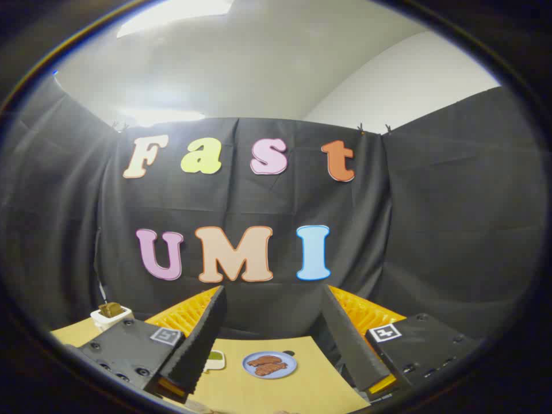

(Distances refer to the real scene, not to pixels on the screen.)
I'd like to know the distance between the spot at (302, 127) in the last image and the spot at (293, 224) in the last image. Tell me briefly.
Estimated: 62.9cm.
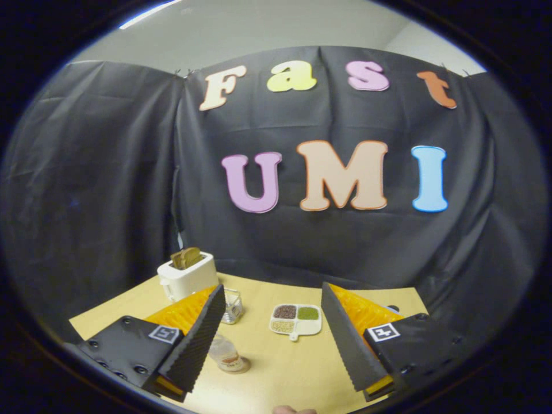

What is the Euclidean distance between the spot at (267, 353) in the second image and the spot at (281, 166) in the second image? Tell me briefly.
Around 77.0cm, point to point.
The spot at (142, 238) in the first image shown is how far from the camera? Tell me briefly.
Around 83.1cm.
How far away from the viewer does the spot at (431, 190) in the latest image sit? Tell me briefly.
Roughly 55.3cm from the viewpoint.
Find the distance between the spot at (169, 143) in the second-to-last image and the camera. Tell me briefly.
Roughly 93.3cm from the viewpoint.
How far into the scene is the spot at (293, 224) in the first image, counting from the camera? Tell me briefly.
87.2cm from the camera.
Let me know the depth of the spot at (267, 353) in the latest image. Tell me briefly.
34.3cm or so.
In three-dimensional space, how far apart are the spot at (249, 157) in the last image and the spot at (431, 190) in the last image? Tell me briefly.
About 80.4cm.
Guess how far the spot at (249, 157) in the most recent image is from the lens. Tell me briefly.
Roughly 83.9cm.
